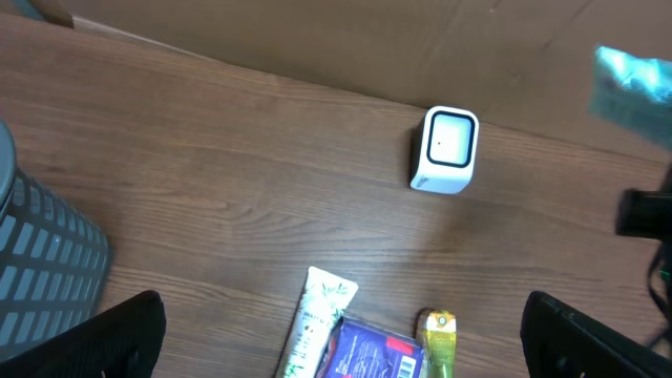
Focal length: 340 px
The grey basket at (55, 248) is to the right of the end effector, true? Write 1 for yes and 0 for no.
0

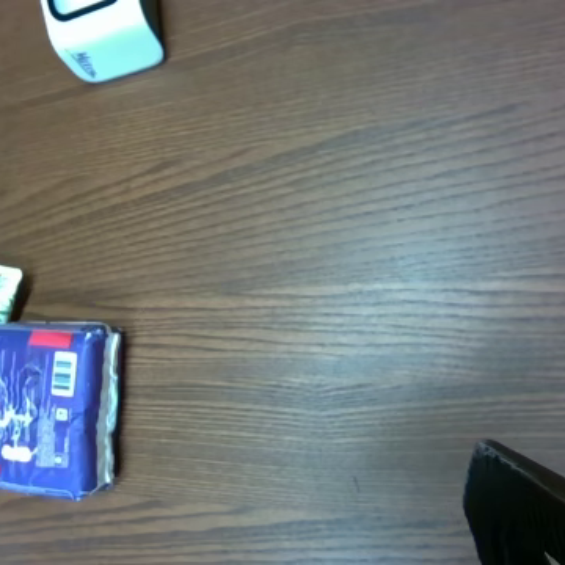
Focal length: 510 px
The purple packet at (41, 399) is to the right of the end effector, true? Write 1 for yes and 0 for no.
0

